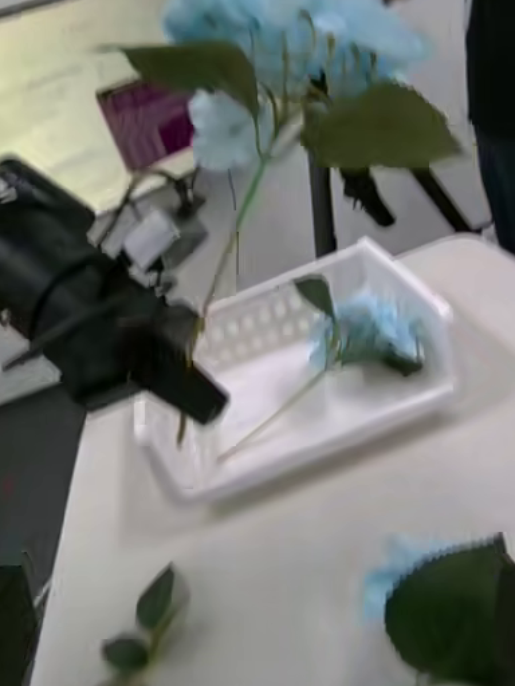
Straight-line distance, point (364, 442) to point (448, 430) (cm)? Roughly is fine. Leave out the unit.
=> 9
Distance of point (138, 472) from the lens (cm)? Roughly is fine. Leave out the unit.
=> 70
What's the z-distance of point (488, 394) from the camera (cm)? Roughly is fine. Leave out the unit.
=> 61
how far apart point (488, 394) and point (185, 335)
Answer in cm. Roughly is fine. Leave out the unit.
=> 41
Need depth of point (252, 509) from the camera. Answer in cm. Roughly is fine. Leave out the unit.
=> 59
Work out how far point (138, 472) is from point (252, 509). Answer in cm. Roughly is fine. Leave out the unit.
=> 19
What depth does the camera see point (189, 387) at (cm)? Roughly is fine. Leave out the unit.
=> 34
